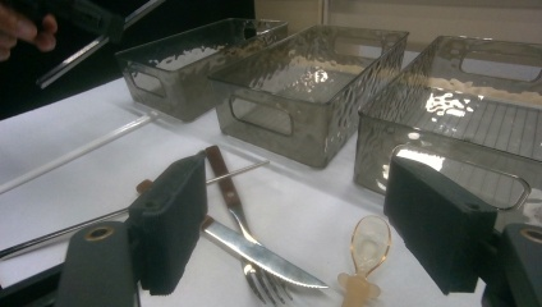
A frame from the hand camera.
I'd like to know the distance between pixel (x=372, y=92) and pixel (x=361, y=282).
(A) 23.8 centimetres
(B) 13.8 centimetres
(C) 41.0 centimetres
A

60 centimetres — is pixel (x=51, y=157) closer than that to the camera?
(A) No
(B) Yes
B

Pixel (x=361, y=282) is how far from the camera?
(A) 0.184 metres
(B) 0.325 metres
A

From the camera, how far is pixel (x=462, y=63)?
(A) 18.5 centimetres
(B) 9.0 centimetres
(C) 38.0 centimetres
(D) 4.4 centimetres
C

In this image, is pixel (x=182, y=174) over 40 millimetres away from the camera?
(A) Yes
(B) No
A

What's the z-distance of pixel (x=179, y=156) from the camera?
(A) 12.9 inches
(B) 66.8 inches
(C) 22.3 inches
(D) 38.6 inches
A

